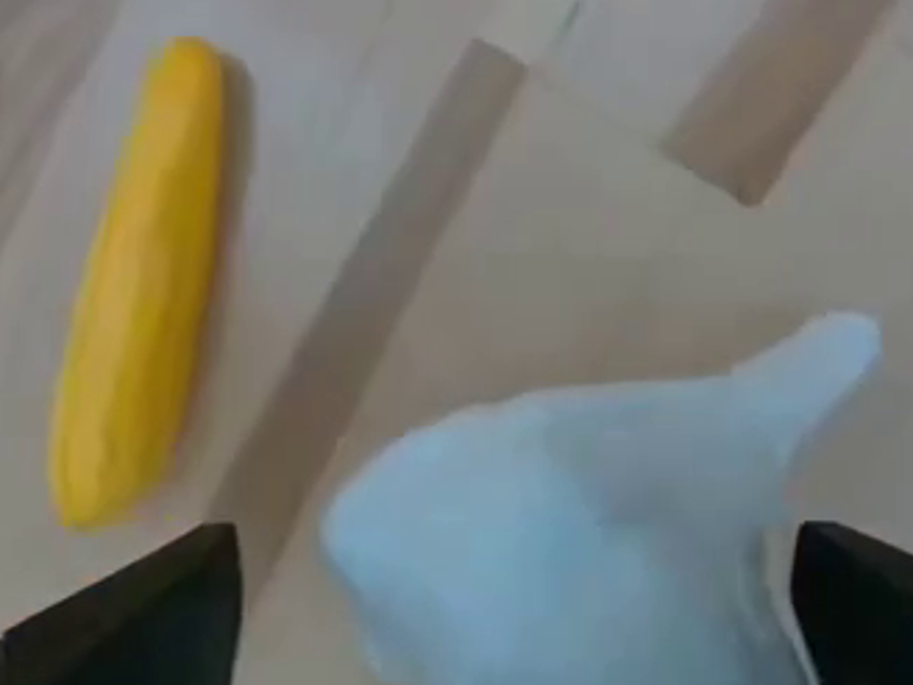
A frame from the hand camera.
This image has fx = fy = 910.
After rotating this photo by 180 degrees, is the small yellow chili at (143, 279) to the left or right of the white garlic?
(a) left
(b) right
b

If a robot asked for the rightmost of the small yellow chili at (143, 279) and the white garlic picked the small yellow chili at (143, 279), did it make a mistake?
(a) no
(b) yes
b

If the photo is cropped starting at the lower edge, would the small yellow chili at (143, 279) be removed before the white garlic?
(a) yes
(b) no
b

